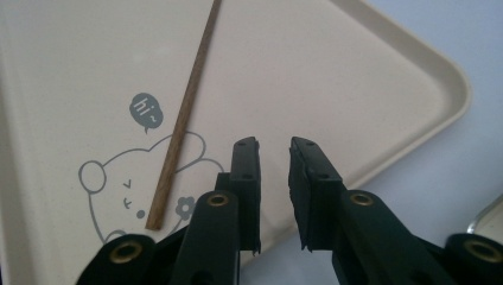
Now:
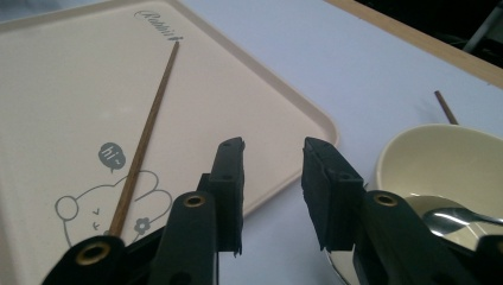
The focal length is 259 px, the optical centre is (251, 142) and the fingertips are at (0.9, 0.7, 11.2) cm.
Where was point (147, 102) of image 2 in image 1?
[192, 42]
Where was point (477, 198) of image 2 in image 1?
out of view
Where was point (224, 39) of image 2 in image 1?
out of view
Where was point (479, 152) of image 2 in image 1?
out of view
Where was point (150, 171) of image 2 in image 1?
[195, 133]
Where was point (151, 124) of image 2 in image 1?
[198, 71]
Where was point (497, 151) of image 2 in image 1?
out of view
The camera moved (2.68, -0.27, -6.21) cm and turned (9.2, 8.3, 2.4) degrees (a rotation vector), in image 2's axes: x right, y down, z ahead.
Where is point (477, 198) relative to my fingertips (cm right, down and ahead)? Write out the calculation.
In image 1: out of view, so can't triangulate
Depth: about 18.3 cm
Right of the camera: about 16.2 cm
Down from the camera: about 4.0 cm
From the fingertips = (right, down, depth) - fingertips = (16.2, 4.0, 18.3) - (0.9, 0.7, 11.2) = (15.3, 3.3, 7.1) cm
Between the fingers? no
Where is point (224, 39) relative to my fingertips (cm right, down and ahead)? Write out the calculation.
In image 1: out of view, so can't triangulate
Depth: about 33.0 cm
Right of the camera = (x - centre x) * depth / focal length = (224 - 251) * 33.0 / 259 = -3.4 cm
Down from the camera = (y - centre y) * depth / focal length = (39 - 142) * 33.0 / 259 = -13.1 cm
From the fingertips = (right, down, depth) - fingertips = (-3.4, -13.1, 33.0) - (0.9, 0.7, 11.2) = (-4.3, -13.8, 21.8) cm
Between the fingers? no
